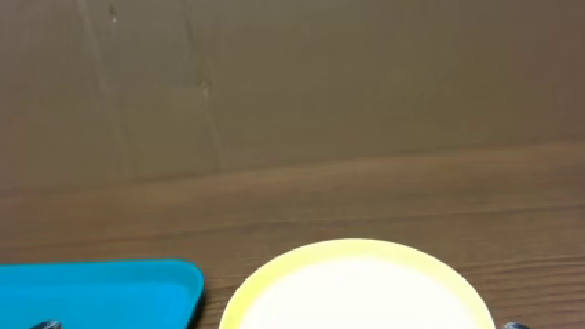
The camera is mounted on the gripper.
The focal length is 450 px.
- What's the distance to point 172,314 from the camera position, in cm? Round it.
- That's 38 cm.
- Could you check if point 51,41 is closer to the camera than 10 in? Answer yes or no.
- No
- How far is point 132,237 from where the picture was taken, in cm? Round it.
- Roughly 51 cm.
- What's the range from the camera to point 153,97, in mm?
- 615 mm or so.
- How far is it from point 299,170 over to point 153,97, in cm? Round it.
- ~23 cm
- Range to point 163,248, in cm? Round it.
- Estimated at 48 cm.
